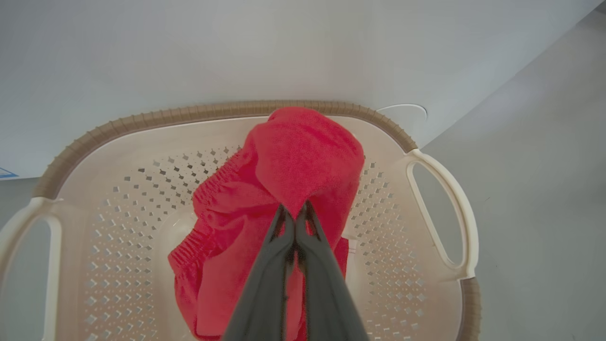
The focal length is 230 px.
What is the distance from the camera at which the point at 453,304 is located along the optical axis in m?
0.151

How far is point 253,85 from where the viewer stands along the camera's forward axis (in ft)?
0.611

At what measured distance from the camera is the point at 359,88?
212mm

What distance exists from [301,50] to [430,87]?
144 mm

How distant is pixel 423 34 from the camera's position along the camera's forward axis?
17.0 cm

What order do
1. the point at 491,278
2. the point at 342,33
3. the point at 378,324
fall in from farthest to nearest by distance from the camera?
the point at 491,278, the point at 378,324, the point at 342,33

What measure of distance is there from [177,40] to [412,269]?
236 mm

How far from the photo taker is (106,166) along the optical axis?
0.614 ft

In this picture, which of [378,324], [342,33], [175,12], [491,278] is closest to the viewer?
[175,12]

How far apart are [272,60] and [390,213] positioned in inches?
6.40

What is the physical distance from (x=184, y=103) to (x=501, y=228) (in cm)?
47.3

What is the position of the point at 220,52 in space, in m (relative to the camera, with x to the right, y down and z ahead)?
(-0.056, -0.088, 0.155)

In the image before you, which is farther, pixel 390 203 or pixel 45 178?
pixel 390 203

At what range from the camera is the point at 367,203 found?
0.240 m

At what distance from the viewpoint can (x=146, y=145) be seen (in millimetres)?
193

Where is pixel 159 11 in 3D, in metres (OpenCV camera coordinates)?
(-0.080, -0.095, 0.124)

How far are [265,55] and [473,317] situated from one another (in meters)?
0.220

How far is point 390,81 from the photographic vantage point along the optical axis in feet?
0.691

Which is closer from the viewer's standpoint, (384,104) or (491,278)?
(384,104)

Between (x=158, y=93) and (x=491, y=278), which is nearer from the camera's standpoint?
(x=158, y=93)

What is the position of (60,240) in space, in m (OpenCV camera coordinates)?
(-0.175, 0.042, 0.158)

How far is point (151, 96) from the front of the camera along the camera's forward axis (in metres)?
0.176

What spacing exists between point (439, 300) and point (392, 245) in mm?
58
